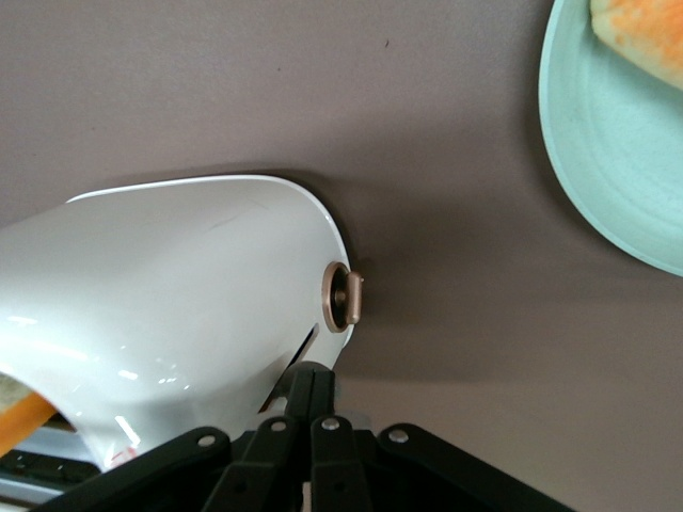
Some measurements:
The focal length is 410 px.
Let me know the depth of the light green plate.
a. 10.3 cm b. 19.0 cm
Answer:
b
